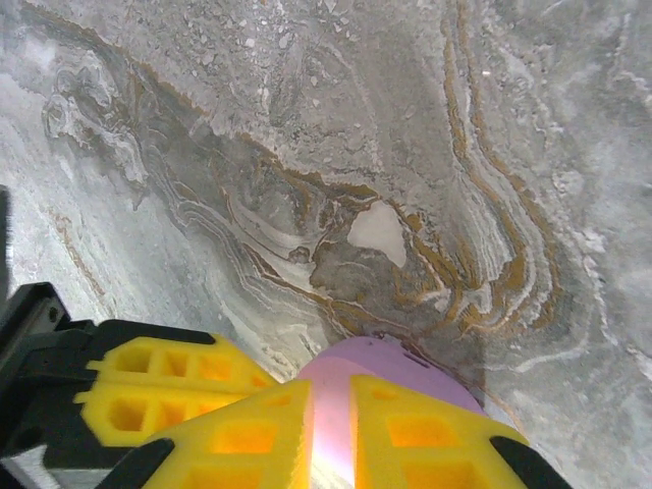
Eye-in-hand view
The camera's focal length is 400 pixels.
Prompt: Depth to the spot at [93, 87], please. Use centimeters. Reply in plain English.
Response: Close to 20.0cm.

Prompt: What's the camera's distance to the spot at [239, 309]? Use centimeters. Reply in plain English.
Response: 17.0cm or so.

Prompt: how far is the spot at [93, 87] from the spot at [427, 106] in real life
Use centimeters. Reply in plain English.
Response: Approximately 17.7cm.

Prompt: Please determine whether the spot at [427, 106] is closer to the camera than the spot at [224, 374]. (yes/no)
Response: yes

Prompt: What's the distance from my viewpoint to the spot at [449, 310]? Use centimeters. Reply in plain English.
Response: Depth: 11.9cm.

